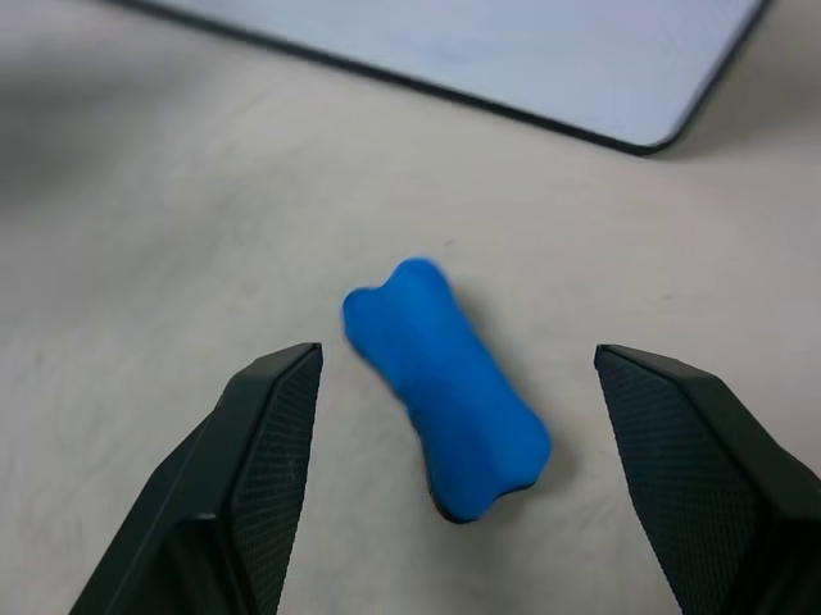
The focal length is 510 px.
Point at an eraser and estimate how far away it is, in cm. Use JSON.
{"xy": [447, 388], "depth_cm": 14.2}
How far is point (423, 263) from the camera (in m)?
0.155
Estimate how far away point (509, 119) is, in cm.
20.7
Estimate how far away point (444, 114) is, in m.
0.206
